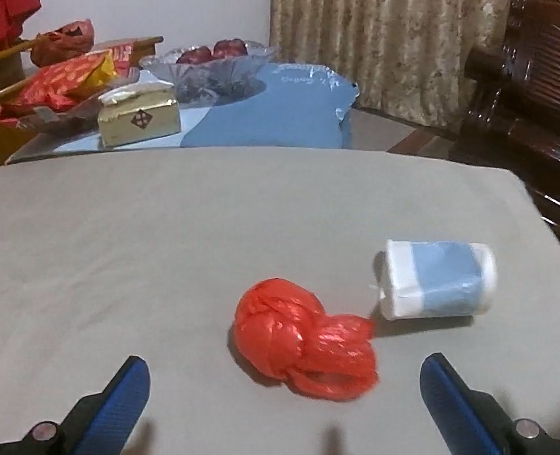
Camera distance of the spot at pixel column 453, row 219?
31.7 centimeters.

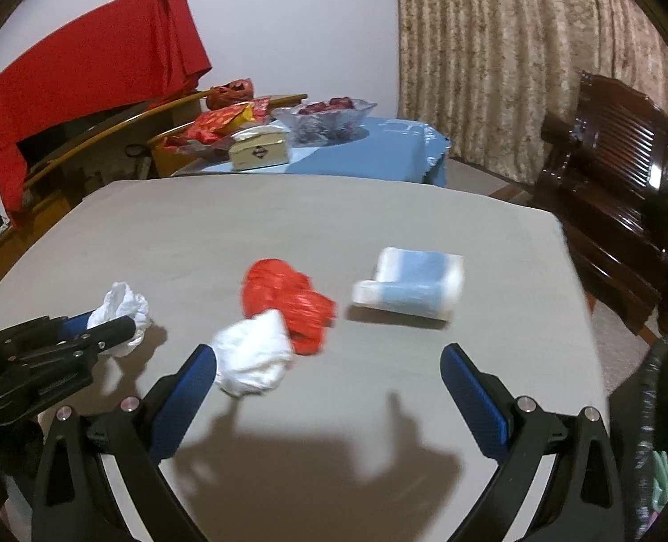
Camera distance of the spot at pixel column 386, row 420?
15.1 centimeters.

